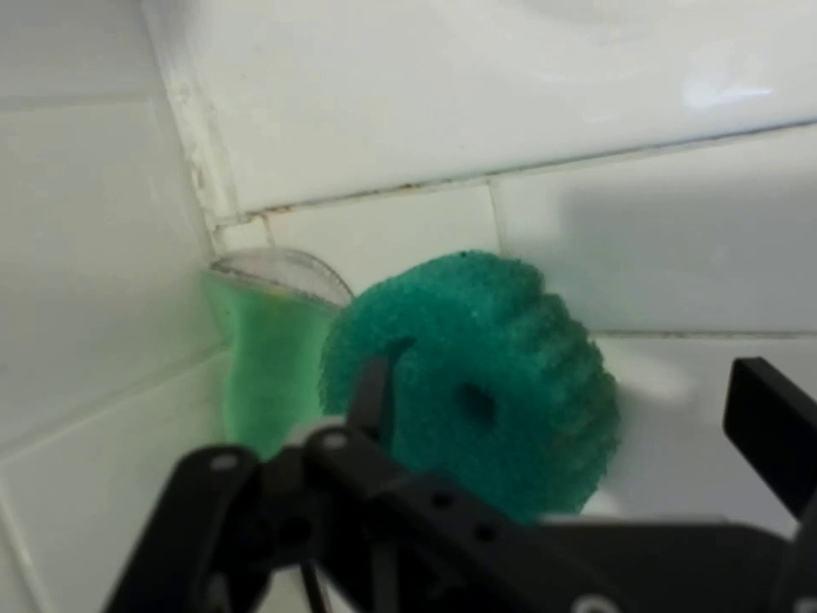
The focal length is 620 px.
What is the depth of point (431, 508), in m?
0.089
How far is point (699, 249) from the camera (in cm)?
17.7
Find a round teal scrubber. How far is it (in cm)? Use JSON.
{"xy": [505, 390], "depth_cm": 17.1}
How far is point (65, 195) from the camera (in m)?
0.224
